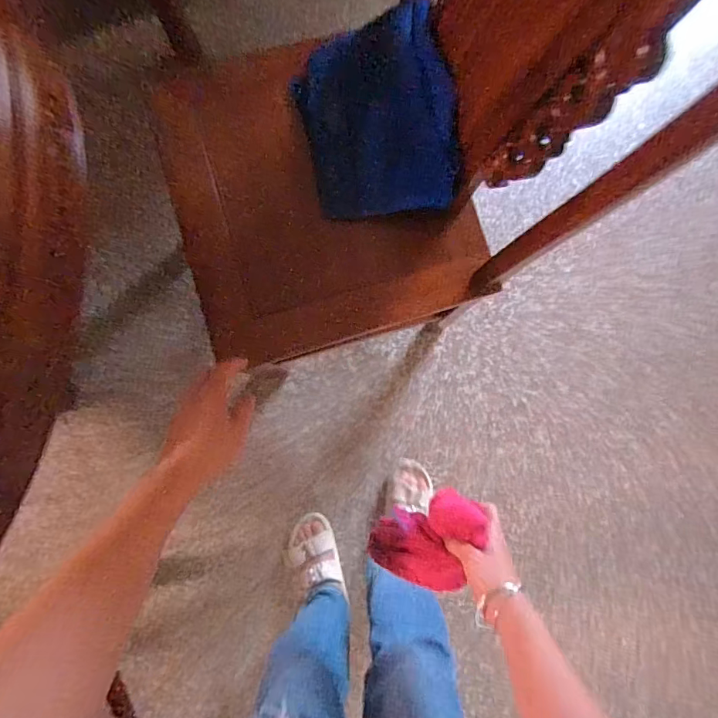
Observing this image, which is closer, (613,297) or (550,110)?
(550,110)

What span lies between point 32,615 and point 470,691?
1032mm

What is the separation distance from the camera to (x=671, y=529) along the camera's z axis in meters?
1.076

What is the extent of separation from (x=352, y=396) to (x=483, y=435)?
0.324 m

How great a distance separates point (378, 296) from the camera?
714 millimetres

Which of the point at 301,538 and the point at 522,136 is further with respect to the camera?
the point at 301,538

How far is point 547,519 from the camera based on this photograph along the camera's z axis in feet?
3.531

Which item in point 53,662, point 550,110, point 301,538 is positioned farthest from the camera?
point 301,538

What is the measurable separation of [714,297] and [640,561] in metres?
0.677

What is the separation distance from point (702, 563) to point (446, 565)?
35.34 inches

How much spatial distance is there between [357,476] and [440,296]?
546mm

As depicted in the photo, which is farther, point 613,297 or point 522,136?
point 613,297

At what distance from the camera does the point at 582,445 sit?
43.30 inches

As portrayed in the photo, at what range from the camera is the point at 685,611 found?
3.471ft

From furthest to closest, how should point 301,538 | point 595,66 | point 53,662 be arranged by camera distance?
point 301,538 → point 595,66 → point 53,662

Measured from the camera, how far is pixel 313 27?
124.5 centimetres

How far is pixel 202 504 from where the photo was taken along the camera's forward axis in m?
1.062

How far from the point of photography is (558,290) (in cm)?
112.6

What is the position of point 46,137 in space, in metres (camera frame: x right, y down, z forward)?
(-0.262, -0.187, 0.396)

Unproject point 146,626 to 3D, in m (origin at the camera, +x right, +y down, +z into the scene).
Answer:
(-0.461, 0.582, 1.046)

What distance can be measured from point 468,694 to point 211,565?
2.049 feet

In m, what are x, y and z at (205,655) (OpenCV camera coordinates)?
(-0.334, 0.648, 1.050)

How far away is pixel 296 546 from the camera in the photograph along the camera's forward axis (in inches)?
40.37
